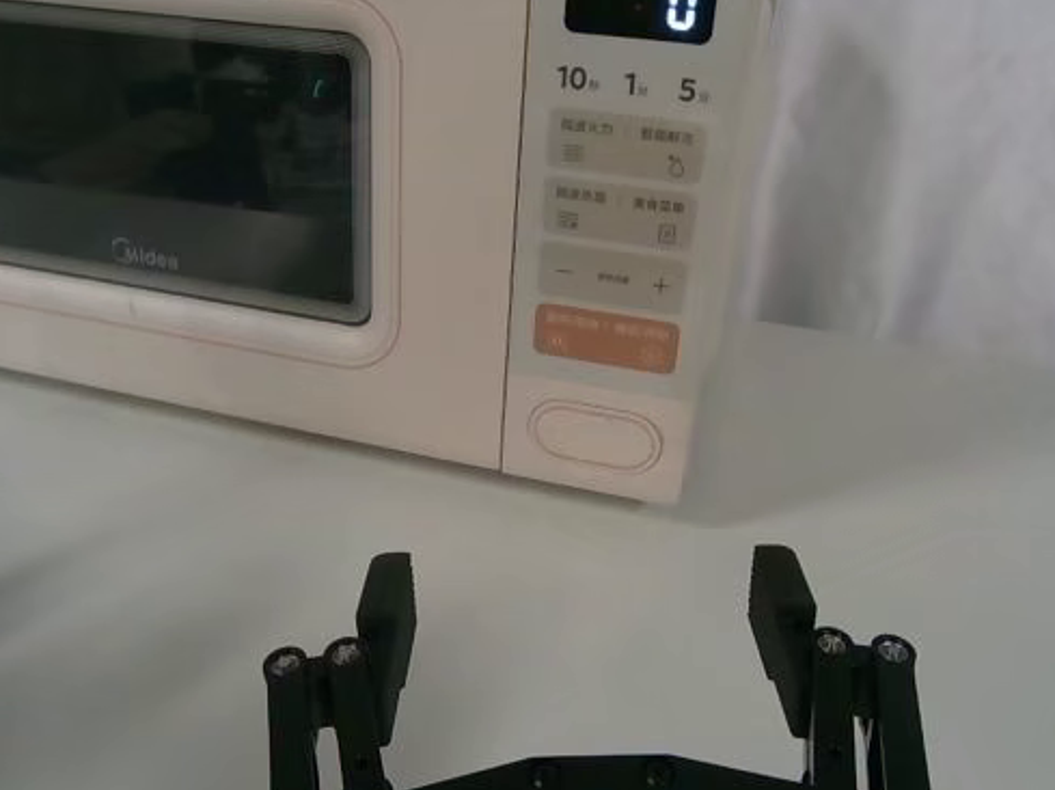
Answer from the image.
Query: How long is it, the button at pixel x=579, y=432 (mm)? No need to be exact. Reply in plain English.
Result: The estimate for the length of the button at pixel x=579, y=432 is 57 mm.
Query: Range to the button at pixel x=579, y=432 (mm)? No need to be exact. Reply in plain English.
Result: Judging by eye, the button at pixel x=579, y=432 is 364 mm from the camera.
